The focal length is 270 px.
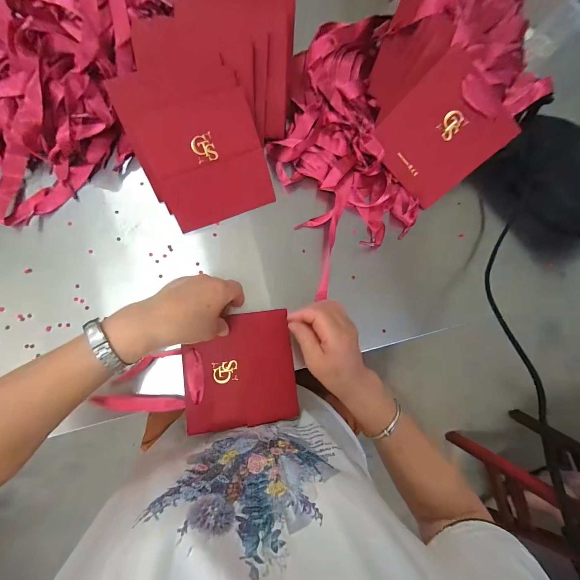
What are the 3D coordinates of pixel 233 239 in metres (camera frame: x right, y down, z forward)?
(-0.082, -0.072, 0.391)

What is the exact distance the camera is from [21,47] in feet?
1.059

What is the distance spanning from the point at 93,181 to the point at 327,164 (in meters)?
0.329

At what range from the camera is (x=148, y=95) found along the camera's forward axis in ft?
1.025

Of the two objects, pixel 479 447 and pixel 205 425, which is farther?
pixel 479 447

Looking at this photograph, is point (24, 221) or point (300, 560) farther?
point (24, 221)

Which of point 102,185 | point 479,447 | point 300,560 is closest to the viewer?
point 300,560

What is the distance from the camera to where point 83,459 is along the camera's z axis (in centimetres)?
99.1

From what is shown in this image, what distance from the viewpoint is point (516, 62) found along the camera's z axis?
35.0 centimetres

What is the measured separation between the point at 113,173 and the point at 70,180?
0.054 meters

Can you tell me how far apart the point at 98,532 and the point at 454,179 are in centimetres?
56.1

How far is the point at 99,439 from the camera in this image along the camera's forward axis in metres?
1.047

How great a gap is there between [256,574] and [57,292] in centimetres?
37.3

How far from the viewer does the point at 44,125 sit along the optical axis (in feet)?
1.131

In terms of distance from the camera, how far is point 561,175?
44.8 cm

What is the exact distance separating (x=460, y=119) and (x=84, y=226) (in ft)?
1.711

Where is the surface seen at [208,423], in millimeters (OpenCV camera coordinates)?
(-101, 164, 328)

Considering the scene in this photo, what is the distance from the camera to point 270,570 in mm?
179

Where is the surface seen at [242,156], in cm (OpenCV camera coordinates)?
(-6.3, -17.6, 35.9)

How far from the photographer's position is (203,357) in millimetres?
338

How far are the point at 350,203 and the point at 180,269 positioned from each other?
265 millimetres

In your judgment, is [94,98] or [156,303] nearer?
[156,303]

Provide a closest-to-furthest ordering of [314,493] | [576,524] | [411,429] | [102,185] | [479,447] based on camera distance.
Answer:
1. [314,493]
2. [411,429]
3. [102,185]
4. [576,524]
5. [479,447]
